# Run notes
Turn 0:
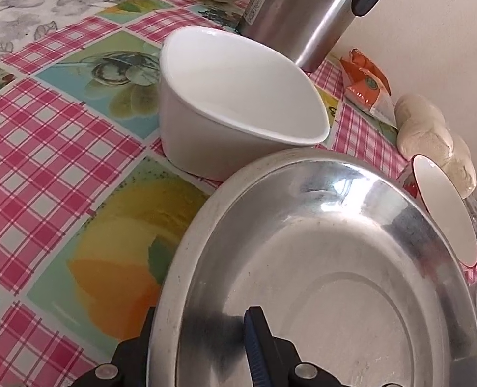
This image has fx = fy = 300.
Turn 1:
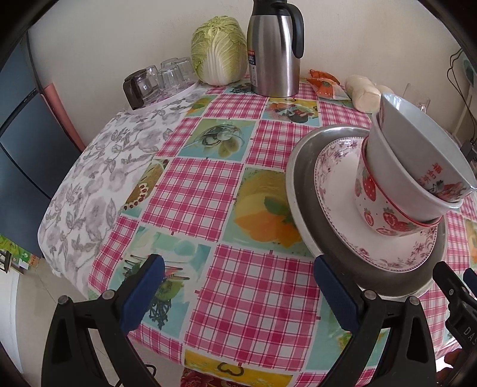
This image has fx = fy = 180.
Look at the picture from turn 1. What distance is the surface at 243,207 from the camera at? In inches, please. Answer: 8.9
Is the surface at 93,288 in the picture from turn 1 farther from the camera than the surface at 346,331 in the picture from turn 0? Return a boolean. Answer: True
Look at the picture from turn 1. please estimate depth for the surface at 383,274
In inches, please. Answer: 4.3
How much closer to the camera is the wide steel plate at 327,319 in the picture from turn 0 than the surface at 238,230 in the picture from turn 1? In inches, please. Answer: 2.7
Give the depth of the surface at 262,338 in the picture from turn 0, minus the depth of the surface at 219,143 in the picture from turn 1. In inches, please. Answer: -8.2
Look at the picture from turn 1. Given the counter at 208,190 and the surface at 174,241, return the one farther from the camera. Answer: counter at 208,190
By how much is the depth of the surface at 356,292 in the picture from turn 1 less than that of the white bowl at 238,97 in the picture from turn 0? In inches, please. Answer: 6.7
